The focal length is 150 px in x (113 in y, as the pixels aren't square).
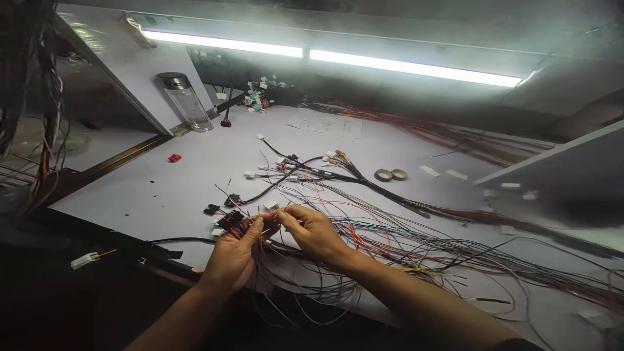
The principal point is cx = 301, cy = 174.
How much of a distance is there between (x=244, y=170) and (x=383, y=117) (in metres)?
0.699

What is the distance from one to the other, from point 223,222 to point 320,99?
85.3 cm

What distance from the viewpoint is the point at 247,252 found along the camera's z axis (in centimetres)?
20.7

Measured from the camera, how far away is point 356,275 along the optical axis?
0.615 ft

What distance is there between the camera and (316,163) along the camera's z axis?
0.469 meters

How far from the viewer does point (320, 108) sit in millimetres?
733

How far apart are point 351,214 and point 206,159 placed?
1.476 feet

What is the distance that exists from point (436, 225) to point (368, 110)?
0.692 metres

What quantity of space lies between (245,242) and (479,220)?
0.538m

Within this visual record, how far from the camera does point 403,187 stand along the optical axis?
1.439 feet

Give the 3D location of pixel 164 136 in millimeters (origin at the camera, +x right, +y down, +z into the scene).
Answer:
(-467, -171, 525)

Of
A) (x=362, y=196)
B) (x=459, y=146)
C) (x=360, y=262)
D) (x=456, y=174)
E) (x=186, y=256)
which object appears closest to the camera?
(x=360, y=262)

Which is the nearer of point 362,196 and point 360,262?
point 360,262

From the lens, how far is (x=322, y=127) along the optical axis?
2.033ft

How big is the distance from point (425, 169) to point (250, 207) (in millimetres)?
540

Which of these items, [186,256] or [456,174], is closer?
[186,256]

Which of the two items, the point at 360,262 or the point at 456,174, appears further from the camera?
the point at 456,174

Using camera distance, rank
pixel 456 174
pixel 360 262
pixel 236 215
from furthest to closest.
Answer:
pixel 456 174
pixel 236 215
pixel 360 262

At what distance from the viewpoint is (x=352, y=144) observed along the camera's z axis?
0.537 metres

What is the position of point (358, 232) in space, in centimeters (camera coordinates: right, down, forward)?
(12.2, 16.5, 32.8)

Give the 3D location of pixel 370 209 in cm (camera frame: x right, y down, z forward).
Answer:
(16.6, 11.3, 36.7)

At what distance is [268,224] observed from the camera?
281 mm

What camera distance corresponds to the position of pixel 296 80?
31.84 inches
